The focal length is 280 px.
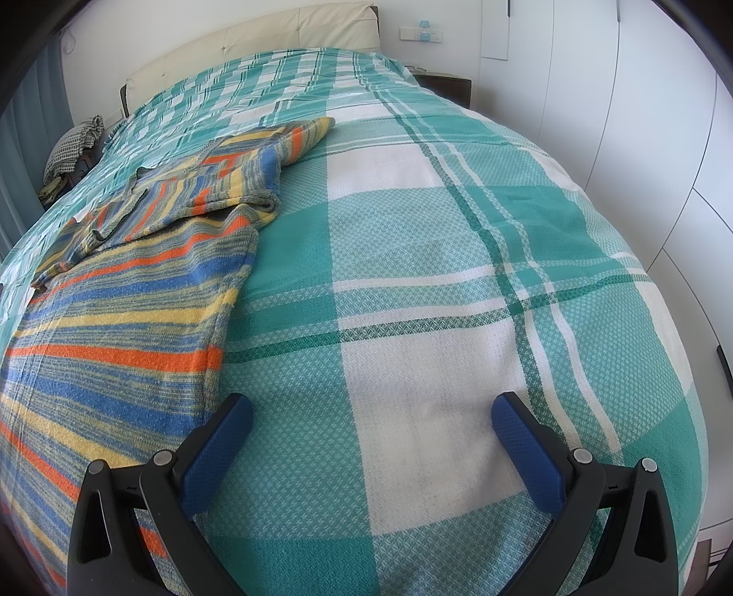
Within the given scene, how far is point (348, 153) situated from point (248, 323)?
0.163m

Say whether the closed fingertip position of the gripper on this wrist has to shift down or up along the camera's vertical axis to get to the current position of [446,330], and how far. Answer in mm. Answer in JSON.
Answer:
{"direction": "up", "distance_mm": 30}

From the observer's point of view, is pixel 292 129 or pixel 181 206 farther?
pixel 292 129

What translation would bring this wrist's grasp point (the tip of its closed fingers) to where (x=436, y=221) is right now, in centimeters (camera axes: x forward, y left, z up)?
(1.3, -3.5, 8.5)

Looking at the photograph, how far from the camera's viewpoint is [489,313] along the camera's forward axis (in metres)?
0.105

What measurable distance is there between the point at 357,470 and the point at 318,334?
5.3 cm

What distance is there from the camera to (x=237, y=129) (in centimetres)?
31.7

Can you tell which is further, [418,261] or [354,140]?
[354,140]

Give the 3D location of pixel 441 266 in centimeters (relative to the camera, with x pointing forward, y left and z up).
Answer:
(12.3, -3.3, 2.1)

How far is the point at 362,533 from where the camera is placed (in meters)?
0.064

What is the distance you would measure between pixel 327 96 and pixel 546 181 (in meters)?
0.420

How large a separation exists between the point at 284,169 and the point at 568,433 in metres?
0.244

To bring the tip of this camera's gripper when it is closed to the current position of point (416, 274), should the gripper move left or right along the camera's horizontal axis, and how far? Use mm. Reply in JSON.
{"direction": "right", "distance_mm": 20}

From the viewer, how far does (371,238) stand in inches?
5.46

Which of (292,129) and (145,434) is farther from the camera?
(292,129)

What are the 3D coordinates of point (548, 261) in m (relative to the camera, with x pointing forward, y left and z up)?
(0.121, -0.091, 0.026)

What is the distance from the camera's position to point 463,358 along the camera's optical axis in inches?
3.78

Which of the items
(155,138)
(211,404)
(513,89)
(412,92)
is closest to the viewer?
(211,404)

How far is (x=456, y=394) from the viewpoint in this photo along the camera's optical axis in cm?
8.8

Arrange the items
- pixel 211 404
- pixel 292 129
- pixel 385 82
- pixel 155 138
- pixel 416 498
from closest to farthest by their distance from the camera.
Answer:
pixel 416 498 < pixel 211 404 < pixel 292 129 < pixel 385 82 < pixel 155 138

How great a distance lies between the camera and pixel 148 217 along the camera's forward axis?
18.8 cm

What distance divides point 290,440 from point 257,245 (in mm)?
109

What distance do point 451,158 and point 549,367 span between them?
6.63 inches

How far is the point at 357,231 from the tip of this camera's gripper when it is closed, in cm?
8.0

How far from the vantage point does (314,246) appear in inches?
5.50

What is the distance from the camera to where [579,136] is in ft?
2.128

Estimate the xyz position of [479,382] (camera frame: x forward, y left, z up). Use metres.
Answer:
(0.090, -0.038, -0.024)
